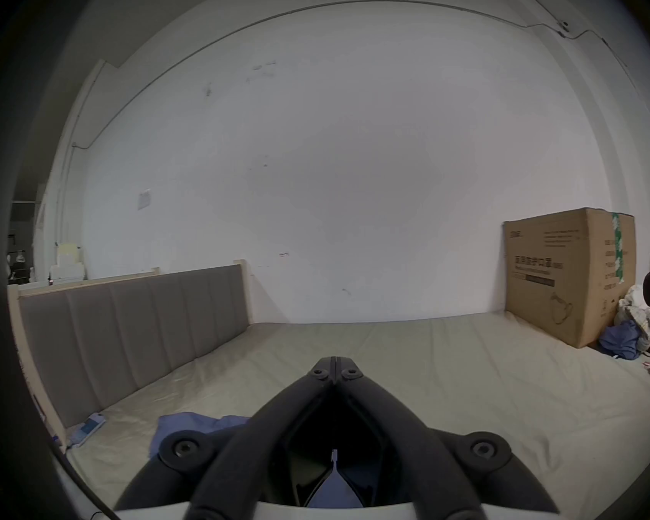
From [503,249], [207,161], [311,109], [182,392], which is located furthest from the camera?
[207,161]

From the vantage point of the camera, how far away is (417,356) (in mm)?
659

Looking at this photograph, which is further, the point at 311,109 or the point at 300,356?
the point at 311,109

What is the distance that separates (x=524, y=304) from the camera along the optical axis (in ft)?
2.495

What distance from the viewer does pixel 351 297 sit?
1140mm

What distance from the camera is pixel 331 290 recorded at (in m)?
1.161

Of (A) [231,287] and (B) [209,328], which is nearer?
(B) [209,328]

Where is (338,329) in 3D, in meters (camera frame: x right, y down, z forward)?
(0.062, 0.343, 1.026)

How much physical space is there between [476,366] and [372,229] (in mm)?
799

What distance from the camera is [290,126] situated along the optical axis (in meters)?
1.168

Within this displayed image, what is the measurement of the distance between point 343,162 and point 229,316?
101.9 centimetres

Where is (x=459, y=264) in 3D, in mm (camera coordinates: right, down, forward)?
(714, 20, 1011)

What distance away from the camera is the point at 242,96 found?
48.61 inches

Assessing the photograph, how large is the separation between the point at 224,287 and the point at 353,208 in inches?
30.59

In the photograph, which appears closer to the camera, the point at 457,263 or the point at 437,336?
the point at 437,336

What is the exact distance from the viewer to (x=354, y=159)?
43.37 inches

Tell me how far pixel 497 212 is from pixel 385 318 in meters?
0.884

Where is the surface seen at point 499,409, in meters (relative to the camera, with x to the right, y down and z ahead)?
(0.392, 0.340, 0.303)

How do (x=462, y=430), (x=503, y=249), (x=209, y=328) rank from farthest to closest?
(x=503, y=249) → (x=209, y=328) → (x=462, y=430)

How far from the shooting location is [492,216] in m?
0.953

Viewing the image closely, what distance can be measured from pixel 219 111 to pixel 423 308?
192.8 cm

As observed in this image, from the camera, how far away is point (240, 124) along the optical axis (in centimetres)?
124.3

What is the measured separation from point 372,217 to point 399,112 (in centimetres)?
67.3
